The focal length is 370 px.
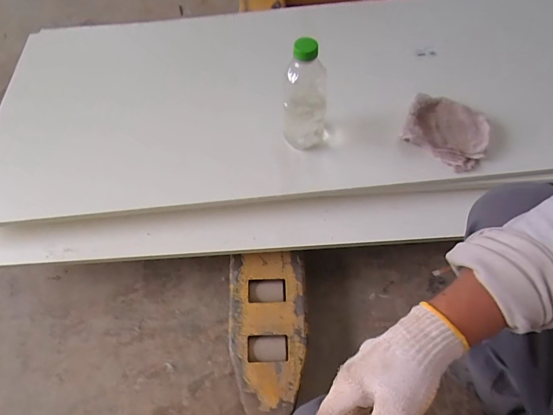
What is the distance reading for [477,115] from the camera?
2.460 feet

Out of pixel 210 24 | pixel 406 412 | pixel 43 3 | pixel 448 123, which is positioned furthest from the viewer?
pixel 43 3

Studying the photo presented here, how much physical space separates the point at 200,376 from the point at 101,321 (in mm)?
249

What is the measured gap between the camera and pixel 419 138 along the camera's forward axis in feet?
2.35

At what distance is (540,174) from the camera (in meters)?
0.71

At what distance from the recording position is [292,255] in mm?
754

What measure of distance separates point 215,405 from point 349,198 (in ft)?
1.54

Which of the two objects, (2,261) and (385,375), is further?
(2,261)

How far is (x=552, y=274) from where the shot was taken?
32.7 cm

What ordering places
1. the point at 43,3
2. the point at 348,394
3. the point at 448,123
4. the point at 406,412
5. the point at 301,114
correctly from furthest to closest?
the point at 43,3 → the point at 448,123 → the point at 301,114 → the point at 348,394 → the point at 406,412

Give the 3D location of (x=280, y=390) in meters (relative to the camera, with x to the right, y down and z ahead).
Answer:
(0.008, 0.322, 0.641)

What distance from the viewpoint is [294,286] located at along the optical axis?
0.73 meters

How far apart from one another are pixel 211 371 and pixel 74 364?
28.3 cm

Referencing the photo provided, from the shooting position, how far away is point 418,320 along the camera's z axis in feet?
1.08

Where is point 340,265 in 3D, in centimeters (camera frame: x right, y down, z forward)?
(14.4, 13.2, 82.3)

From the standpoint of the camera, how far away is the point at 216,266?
828 millimetres

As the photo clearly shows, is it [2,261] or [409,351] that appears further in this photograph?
[2,261]

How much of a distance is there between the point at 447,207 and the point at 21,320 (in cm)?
92.9

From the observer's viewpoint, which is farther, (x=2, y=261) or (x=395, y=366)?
(x=2, y=261)

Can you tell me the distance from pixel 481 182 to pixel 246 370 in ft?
1.89

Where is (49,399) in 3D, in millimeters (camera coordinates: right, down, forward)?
(-442, 375, 711)

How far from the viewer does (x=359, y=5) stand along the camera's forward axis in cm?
106.1

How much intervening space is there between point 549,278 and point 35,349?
0.90m
